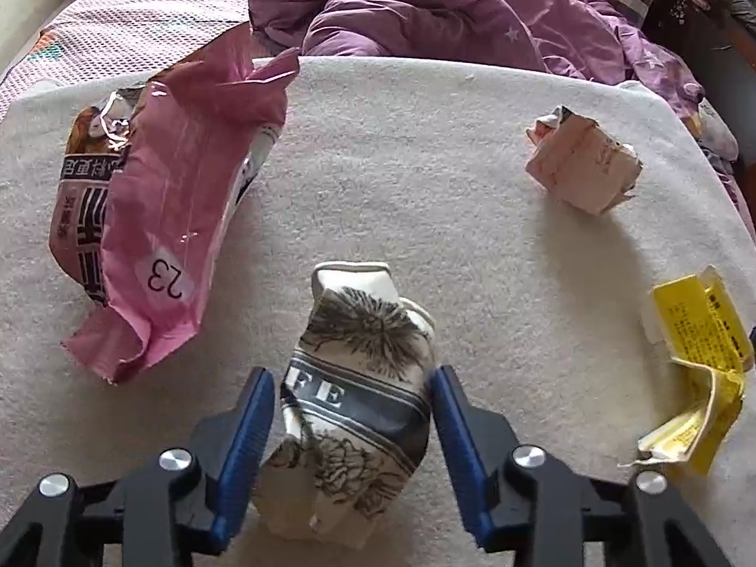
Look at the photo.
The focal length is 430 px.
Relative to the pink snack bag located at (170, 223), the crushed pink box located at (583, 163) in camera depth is farther.
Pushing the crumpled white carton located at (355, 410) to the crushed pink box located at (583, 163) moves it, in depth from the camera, farther
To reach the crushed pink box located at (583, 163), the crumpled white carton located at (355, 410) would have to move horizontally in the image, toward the right.
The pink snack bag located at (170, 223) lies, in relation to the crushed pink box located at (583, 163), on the left side of it in the image.
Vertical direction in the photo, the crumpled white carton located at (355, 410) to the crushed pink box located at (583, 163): up.
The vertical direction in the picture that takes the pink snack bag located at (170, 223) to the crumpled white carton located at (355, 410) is down.
